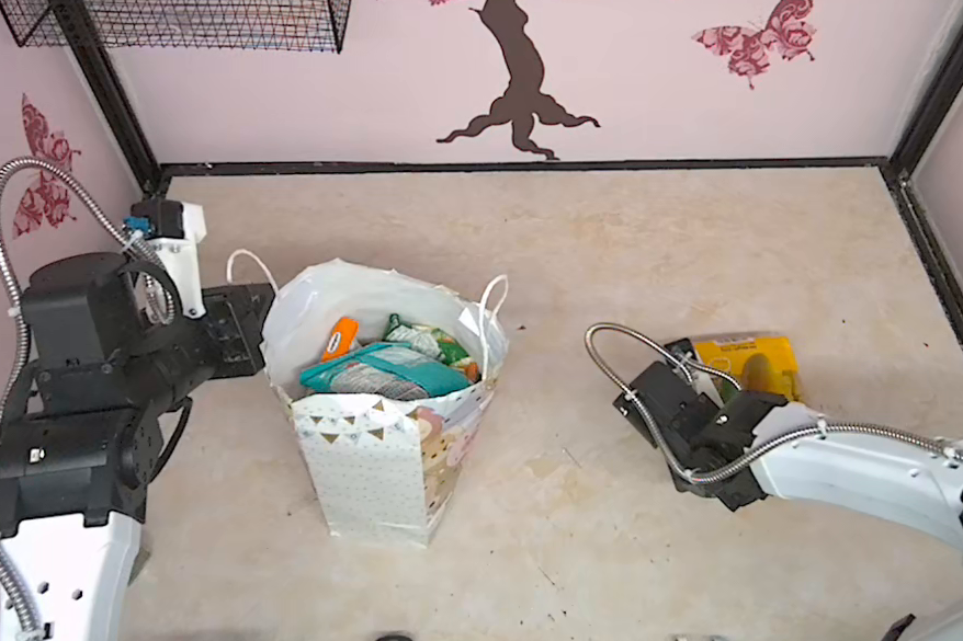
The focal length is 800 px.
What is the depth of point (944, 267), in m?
1.175
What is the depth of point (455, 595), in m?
0.838
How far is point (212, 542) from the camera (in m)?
0.874
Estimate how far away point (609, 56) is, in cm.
115.2
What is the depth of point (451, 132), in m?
1.233
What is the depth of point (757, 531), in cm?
87.9
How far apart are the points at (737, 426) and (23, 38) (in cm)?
84.4
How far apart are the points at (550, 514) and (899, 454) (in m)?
0.447
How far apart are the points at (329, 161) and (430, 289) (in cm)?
56.0
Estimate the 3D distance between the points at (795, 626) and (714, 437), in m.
0.326
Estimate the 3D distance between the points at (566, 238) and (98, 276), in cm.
73.9
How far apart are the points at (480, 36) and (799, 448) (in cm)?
72.5
